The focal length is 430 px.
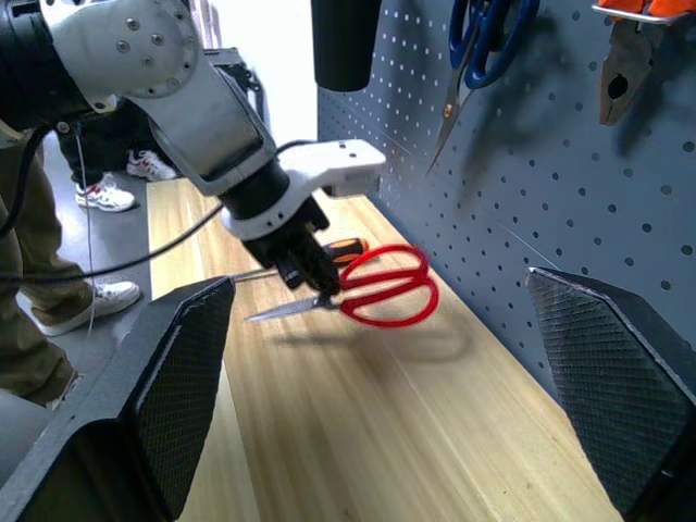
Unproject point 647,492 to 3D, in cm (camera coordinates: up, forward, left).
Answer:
(-3.7, 6.6, -4.7)

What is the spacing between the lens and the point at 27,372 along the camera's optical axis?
3.027ft

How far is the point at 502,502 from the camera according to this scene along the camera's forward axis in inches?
10.49

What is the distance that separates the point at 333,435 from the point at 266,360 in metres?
0.088

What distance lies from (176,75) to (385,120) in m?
0.330

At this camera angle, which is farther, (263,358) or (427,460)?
(263,358)

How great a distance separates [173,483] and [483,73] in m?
0.309

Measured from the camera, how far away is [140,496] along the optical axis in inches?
2.48

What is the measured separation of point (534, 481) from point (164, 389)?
291 mm

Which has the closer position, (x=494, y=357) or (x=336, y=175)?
(x=336, y=175)

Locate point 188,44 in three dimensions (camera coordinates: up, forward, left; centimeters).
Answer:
(11.2, 22.3, 8.2)

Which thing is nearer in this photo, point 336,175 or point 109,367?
point 109,367

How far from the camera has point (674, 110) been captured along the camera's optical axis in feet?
0.714

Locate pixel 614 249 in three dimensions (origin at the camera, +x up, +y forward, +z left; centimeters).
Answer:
(0.5, 26.8, -17.1)

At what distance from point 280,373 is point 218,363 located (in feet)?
0.875

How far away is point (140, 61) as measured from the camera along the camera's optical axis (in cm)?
21.5

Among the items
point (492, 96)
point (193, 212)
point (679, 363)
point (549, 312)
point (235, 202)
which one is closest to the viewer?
point (679, 363)

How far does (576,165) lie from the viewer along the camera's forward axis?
28.0 cm

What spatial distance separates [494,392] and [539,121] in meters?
0.208

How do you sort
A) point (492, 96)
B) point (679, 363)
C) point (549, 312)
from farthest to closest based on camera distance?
1. point (492, 96)
2. point (549, 312)
3. point (679, 363)

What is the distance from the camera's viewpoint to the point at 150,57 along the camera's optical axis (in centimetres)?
21.5

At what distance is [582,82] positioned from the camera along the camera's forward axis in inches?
10.29

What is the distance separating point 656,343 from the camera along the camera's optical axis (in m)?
0.066
